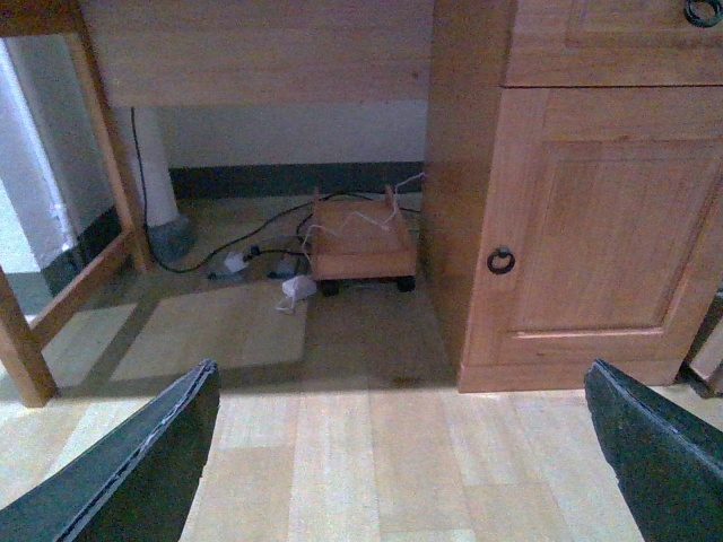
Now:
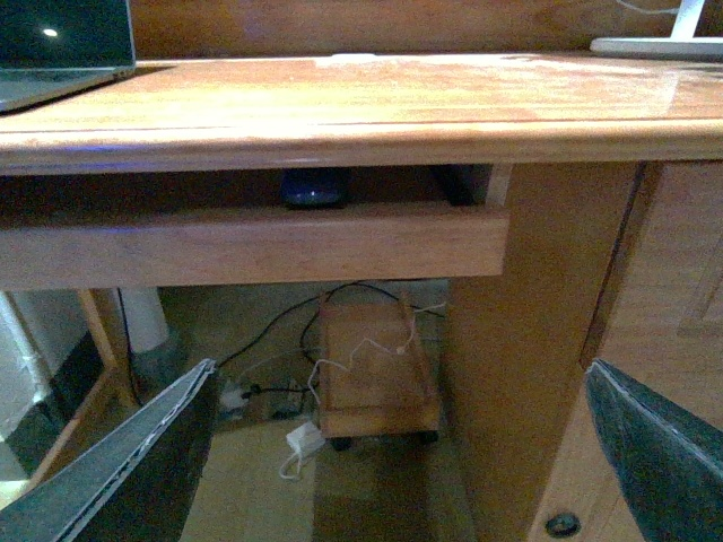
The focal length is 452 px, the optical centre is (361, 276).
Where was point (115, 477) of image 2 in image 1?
on the gripper
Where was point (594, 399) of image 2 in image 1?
on the gripper
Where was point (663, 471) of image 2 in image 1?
on the gripper
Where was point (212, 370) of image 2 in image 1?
on the gripper
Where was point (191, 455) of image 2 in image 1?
on the gripper
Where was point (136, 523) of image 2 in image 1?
on the gripper
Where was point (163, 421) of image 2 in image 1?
on the gripper
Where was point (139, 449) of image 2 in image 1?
on the gripper
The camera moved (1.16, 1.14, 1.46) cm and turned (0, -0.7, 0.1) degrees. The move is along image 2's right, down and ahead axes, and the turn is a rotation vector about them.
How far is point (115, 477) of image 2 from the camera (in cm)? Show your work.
Match in image 1: it moves with the camera, so can't triangulate
Estimated depth ~ 6.5 cm
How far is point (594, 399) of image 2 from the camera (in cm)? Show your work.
Match in image 1: it moves with the camera, so can't triangulate
Estimated depth ~ 9.9 cm
